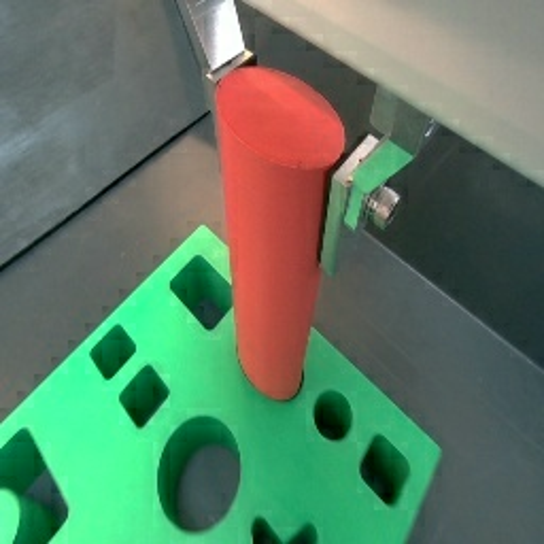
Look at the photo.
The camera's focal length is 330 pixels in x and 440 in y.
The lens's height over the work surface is 268 mm.
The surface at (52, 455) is 47 mm above the work surface.
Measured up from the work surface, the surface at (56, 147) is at 42 mm.
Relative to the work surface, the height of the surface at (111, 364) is 25 mm.
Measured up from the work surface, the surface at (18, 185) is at 35 mm.
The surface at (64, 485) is 48 mm above the work surface.
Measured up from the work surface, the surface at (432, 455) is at 49 mm.
